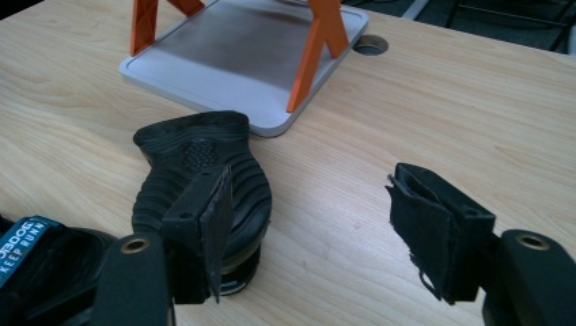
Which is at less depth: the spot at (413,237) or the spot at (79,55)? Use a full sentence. Between the spot at (413,237) and the spot at (79,55), the one that comes first in depth is the spot at (413,237).
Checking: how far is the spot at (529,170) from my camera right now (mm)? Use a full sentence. From where the picture was taken, the spot at (529,170) is about 263 mm away.
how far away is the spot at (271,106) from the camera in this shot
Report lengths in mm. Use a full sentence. Seen from the camera, the spot at (271,106) lies at a depth of 310 mm.
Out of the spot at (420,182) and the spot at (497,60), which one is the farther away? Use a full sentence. Of the two, the spot at (420,182) and the spot at (497,60), the farther is the spot at (497,60).
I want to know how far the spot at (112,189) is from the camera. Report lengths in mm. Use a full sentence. The spot at (112,189) lies at roughly 271 mm from the camera.
